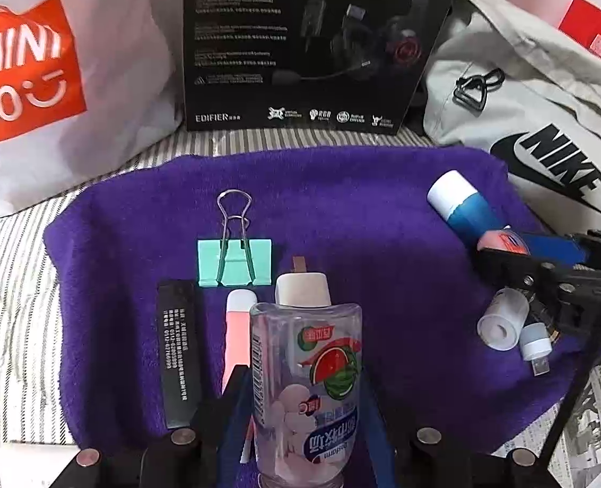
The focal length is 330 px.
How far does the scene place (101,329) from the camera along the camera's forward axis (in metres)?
0.138

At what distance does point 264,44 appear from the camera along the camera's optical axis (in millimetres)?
223

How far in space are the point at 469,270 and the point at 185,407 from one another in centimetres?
20.8

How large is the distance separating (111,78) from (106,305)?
143 mm

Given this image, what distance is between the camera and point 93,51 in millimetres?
133

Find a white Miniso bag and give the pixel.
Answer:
[28, 66]

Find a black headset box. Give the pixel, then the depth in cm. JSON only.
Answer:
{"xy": [321, 19], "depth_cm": 21.1}

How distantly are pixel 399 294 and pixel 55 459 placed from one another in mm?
228

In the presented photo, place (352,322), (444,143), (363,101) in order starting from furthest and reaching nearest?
1. (444,143)
2. (363,101)
3. (352,322)

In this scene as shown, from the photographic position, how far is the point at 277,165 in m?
0.213

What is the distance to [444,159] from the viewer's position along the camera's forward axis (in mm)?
253

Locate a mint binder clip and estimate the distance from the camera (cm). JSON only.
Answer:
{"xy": [235, 263], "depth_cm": 17.9}

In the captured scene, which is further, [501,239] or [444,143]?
[444,143]

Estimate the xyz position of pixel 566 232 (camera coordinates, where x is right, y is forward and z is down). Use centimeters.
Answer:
(28.4, 26.4, -2.5)

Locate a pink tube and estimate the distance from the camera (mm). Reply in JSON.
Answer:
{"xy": [237, 331], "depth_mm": 155}

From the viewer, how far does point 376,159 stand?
0.235 m

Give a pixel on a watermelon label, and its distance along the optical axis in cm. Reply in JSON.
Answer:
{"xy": [304, 390], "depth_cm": 8.7}

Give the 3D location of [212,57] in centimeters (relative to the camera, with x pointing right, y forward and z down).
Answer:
(-6.9, 22.2, -15.1)

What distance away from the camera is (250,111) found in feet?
0.895

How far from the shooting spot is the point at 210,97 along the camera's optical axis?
0.252 m

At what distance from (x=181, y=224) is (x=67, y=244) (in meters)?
0.074

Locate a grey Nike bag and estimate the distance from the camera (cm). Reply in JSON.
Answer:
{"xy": [548, 99], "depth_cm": 22.8}

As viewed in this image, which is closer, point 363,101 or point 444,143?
point 363,101
